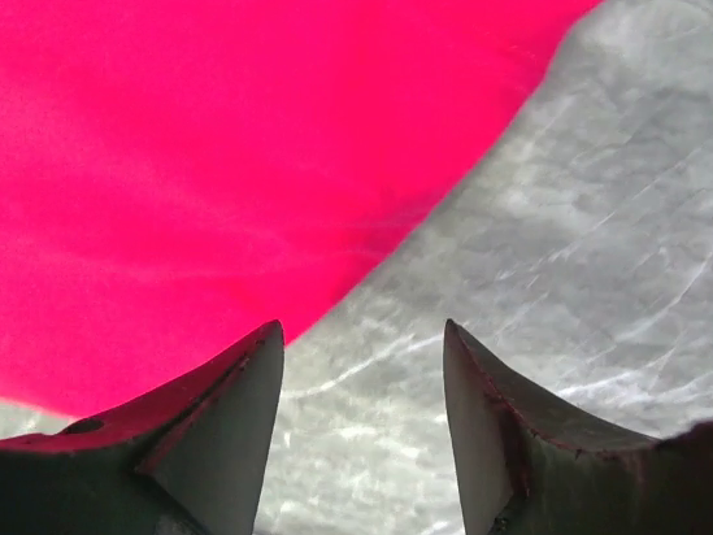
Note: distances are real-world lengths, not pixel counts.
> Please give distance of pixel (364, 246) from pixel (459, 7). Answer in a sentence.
Taking depth into account, pixel (364, 246) and pixel (459, 7) are 7.6 centimetres apart.
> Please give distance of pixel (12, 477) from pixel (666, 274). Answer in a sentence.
Taking depth into account, pixel (12, 477) and pixel (666, 274) are 17.9 centimetres apart.
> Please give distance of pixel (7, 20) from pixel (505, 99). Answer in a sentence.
Taking depth into account, pixel (7, 20) and pixel (505, 99) are 13.6 centimetres apart.
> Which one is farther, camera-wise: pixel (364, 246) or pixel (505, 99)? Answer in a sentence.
Between pixel (364, 246) and pixel (505, 99), the greater distance from the camera belongs to pixel (364, 246).
